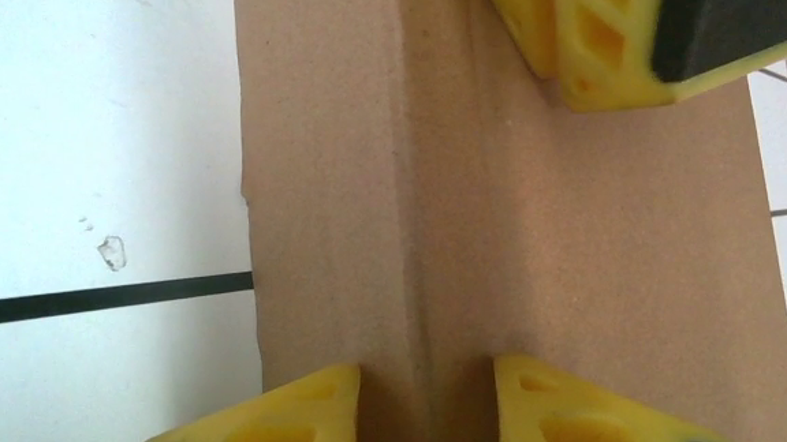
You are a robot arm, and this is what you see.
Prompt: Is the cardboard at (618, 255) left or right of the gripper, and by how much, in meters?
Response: right: 0.045 m

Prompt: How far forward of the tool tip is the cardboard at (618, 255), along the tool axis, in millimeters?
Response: 36 mm

